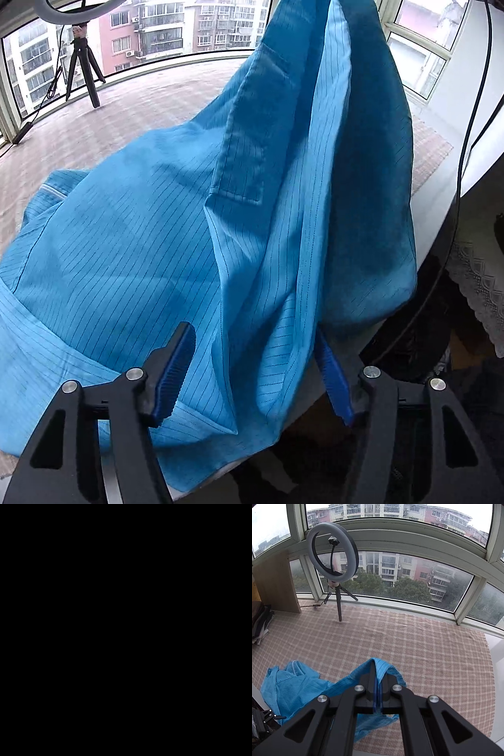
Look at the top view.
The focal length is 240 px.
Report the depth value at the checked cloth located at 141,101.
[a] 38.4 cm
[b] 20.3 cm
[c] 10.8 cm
a
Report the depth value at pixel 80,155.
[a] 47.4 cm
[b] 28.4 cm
b
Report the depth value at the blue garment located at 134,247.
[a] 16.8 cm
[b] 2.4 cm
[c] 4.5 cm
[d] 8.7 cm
a
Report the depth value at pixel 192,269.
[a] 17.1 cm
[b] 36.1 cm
a
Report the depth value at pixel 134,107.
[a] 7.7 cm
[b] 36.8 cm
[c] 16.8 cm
b
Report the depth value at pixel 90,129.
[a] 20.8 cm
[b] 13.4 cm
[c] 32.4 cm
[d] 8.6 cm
c
